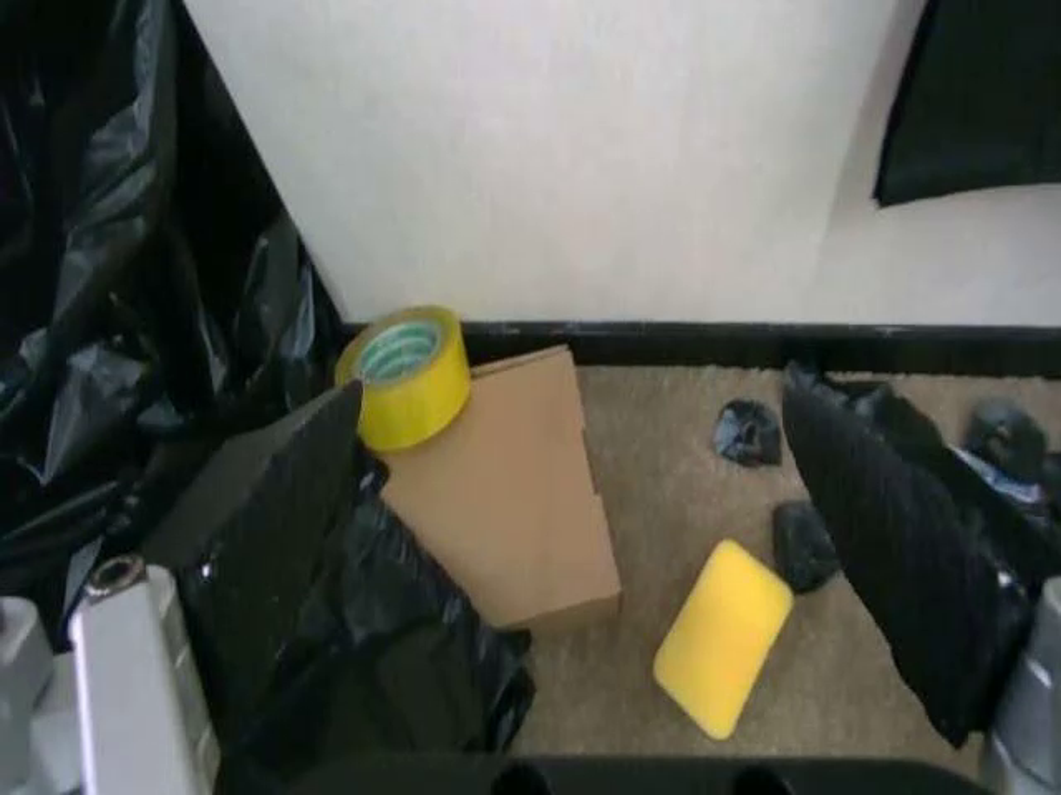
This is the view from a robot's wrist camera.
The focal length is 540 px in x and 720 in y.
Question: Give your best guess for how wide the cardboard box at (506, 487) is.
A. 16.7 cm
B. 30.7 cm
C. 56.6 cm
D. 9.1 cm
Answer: A.

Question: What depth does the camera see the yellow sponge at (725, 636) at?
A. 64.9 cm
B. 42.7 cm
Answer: B.

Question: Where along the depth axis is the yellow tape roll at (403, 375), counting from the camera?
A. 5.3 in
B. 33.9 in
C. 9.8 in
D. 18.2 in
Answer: D.

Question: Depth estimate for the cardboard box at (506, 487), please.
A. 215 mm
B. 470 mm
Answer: B.

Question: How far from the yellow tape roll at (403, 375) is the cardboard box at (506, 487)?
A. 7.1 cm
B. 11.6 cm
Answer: B.

